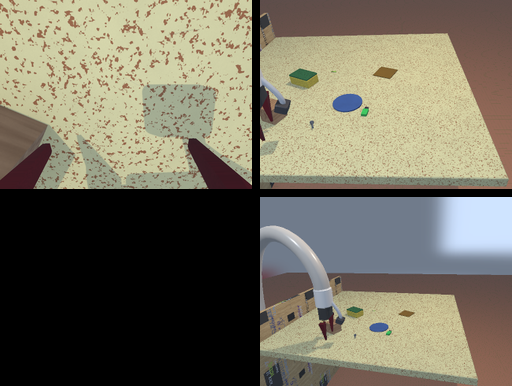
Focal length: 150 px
(1) please estimate depth for pixel (62,43)
I need it in millimeters.
Solution: Approximately 85mm.
(2) Distance of pixel (65,12) from camera < 34mm? True or false?
Solution: False.
(3) I need to know which is nearer the camera, pixel (107,144) or pixel (149,54).
Solution: Pixel (149,54).
(4) Quick one: depth of pixel (91,165) in millimeters?
Solution: Approximately 120mm.
(5) Can you tell how far pixel (77,122) is from the camera in millimeters?
Solution: Approximately 105mm.
(6) What's the range from the camera to pixel (227,109) in millimeters?
Solution: Approximately 103mm.
